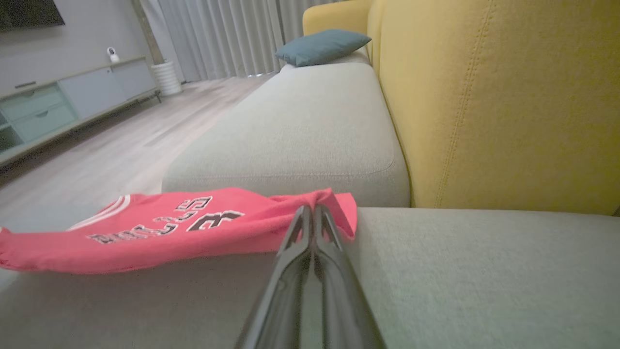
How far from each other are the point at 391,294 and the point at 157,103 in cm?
333.0

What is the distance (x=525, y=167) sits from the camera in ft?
1.045

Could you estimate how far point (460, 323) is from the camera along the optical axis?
176mm

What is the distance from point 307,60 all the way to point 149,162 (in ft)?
3.617

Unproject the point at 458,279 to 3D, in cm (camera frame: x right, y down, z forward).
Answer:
(13.1, 7.6, 20.8)

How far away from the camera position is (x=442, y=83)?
1.072 feet

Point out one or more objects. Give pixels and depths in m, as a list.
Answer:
- low cabinet (58, 96): 1.725 m
- blue pillow (321, 45): 1.354 m

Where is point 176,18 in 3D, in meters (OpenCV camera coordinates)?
(-1.807, -2.371, 3.123)

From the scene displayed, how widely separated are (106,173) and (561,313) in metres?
1.853

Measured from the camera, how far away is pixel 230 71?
11.264 feet

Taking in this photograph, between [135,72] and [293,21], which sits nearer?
[135,72]

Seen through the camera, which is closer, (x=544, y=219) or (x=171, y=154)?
(x=544, y=219)

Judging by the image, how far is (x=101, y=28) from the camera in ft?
7.686

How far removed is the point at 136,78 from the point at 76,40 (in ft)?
1.886

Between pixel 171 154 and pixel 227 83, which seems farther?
pixel 227 83

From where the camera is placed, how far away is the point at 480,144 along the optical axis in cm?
31.9

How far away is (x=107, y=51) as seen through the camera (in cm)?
239.1

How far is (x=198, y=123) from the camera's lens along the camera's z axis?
1895 millimetres
